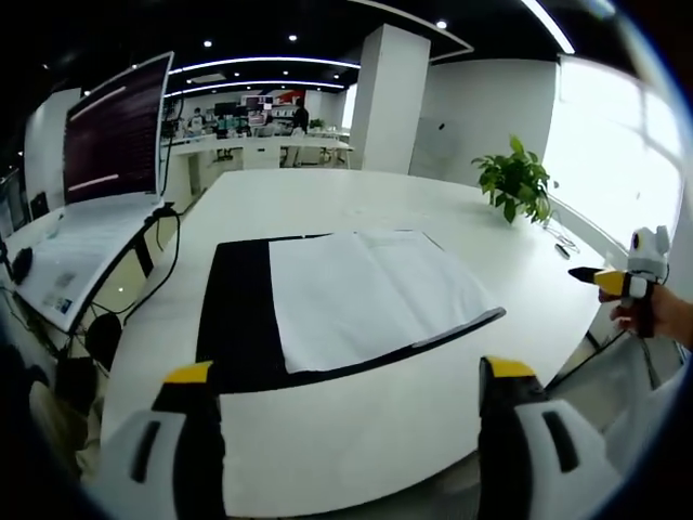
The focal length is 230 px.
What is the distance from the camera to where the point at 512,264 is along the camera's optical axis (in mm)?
507

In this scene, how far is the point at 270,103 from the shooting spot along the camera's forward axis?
3926mm

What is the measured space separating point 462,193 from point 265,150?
189.1 cm

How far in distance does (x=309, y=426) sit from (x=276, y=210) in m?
0.525

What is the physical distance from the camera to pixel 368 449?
0.538ft

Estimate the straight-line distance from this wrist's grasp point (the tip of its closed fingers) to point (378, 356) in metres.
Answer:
0.156

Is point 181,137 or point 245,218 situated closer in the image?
point 245,218

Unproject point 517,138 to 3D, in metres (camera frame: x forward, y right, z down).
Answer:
(0.700, 0.751, -0.545)

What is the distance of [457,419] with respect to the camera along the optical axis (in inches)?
7.45

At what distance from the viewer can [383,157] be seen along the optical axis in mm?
2823

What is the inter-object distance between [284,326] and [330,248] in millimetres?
204

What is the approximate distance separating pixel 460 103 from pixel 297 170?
3.007m

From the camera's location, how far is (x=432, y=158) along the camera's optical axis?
3157mm

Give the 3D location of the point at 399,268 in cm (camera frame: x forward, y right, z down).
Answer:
(40.6, 9.1, 1.4)

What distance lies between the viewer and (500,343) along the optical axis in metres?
0.285

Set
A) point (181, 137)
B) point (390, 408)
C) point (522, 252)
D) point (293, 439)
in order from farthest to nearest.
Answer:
point (181, 137) → point (522, 252) → point (390, 408) → point (293, 439)

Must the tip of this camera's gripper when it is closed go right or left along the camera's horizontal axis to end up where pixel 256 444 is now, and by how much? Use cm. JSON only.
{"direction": "left", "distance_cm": 9.2}

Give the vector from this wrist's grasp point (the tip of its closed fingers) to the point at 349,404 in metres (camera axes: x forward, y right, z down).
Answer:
(0.090, -0.003, 0.093)

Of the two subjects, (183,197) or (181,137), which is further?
(181,137)

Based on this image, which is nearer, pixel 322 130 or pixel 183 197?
pixel 183 197

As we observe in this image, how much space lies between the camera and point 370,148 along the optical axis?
2686 mm

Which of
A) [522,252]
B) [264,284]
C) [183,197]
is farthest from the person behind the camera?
[183,197]

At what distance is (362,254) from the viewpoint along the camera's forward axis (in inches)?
17.01

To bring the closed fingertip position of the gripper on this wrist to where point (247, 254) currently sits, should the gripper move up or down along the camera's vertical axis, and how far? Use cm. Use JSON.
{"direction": "up", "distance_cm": 7.0}

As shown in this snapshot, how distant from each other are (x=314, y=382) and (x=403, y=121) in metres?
3.184

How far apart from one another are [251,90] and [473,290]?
292.63 inches

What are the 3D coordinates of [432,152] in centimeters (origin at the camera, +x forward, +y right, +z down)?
(313.2, 131.6, -169.9)
